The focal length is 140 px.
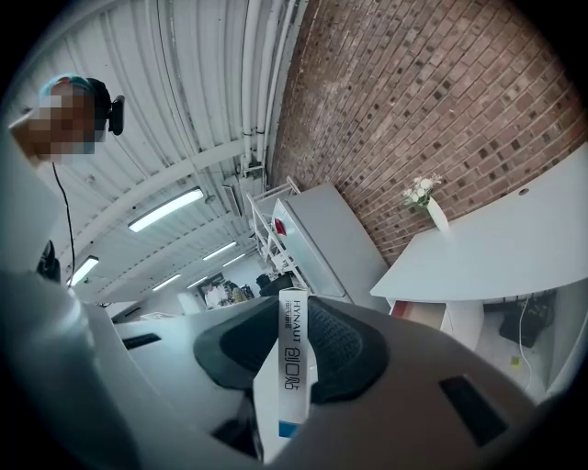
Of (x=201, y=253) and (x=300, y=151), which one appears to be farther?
(x=201, y=253)

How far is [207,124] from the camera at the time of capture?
129.2 centimetres

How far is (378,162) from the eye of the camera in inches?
32.34

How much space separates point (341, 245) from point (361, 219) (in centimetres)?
38.8

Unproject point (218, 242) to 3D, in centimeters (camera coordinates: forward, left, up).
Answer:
(443.4, 258.6, -37.7)

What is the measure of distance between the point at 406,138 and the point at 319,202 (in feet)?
2.465

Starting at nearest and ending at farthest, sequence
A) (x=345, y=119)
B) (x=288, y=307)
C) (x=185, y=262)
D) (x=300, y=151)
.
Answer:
(x=288, y=307) → (x=345, y=119) → (x=300, y=151) → (x=185, y=262)

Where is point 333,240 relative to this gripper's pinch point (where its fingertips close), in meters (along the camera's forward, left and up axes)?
(0.913, -0.304, -0.015)

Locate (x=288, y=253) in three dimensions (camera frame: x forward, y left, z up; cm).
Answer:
(143.7, 4.7, -23.0)

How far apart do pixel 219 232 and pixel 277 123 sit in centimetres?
349.6

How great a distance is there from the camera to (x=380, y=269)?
1050 mm

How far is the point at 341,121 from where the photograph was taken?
86.7 centimetres

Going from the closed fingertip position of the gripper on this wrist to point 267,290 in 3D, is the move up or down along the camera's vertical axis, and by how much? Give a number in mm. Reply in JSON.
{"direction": "down", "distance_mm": 702}

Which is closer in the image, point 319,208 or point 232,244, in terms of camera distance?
point 319,208

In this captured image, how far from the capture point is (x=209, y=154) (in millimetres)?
1598

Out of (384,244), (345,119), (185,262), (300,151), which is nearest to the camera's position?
(345,119)

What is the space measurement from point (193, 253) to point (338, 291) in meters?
4.779

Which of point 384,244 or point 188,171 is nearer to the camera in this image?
point 384,244

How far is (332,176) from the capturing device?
1257 millimetres

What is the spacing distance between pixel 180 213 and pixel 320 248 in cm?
281.6

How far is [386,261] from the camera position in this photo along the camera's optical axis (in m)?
1.150

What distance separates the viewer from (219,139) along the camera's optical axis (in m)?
1.597

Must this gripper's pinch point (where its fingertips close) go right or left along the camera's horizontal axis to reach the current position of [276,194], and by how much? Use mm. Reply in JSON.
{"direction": "left", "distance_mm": 211}

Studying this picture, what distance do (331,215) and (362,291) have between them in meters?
0.644

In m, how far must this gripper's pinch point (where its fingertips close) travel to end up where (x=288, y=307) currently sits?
0.011

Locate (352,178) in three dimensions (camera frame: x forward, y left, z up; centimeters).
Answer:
(107.5, -49.5, 44.9)

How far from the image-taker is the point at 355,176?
1046mm
